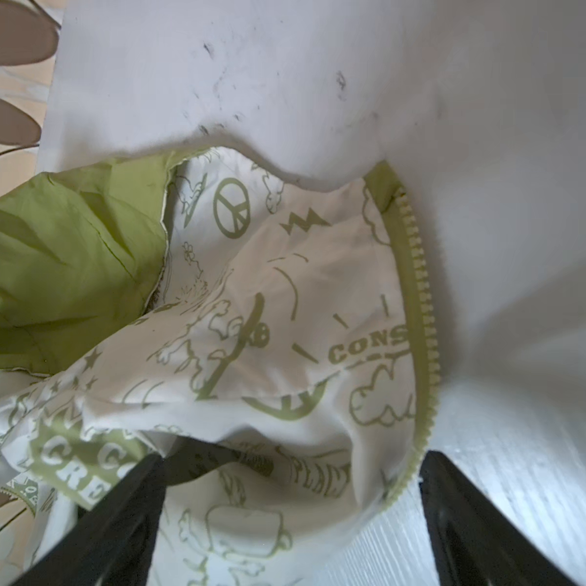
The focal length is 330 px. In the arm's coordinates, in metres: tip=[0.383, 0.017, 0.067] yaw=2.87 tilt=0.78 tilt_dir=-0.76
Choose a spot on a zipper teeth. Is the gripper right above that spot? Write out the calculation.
Zipper teeth: pixel (423, 434)
Spot straight below the gripper: (376, 400)
Gap right in the picture ~ 0.026 m
Gap up in the picture ~ 0.005 m (measured parallel to the ground, though from here the point appears below the landing spot)
Picture right, in the arm's axes = (cos(yaw), sin(yaw)) = (cos(2.87), sin(2.87)) = (-0.963, 0.268)
Picture up, in the arm's axes = (-sin(yaw), cos(yaw)) = (-0.268, -0.963)
Move = gap right * picture right + gap up * picture up = 0.026 * (-0.963, 0.268) + 0.005 * (-0.268, -0.963) = (-0.026, 0.002) m
Target = tip + move = (0.383, 0.017) + (-0.026, 0.002) = (0.357, 0.019) m
Distance to move = sqrt((-0.026)**2 + 0.002**2) = 0.026 m
Lined up (within 0.02 m)? 0.026 >= 0.02, so no
